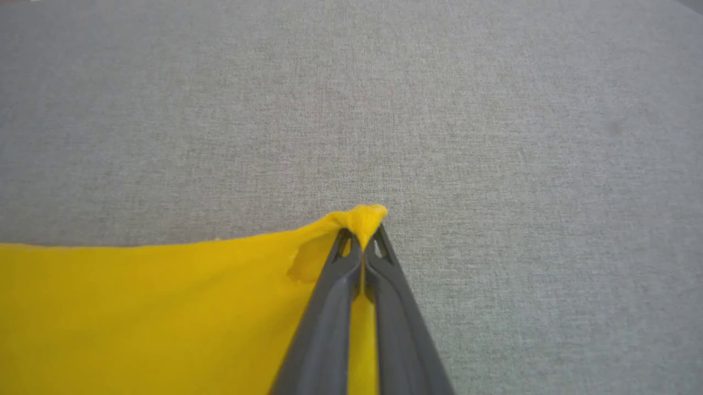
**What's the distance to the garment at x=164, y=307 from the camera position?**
0.117m

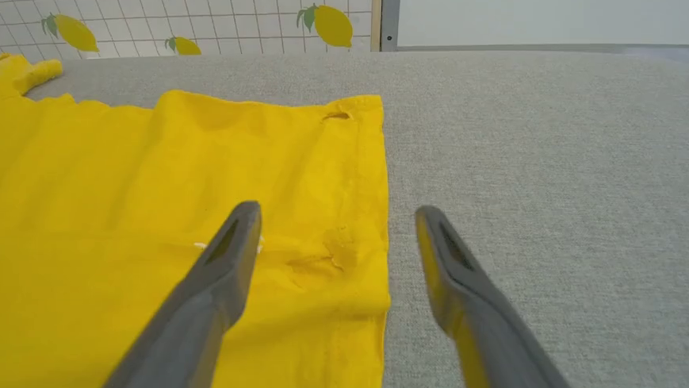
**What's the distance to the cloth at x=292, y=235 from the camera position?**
0.185m

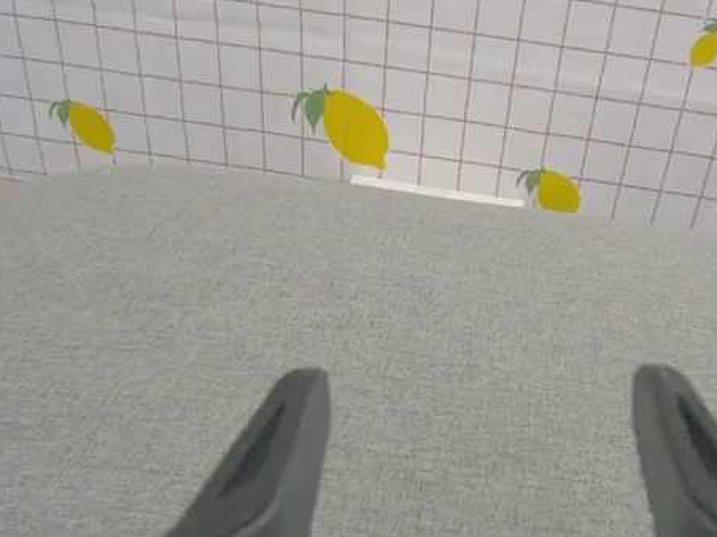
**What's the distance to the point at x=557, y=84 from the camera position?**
0.883m

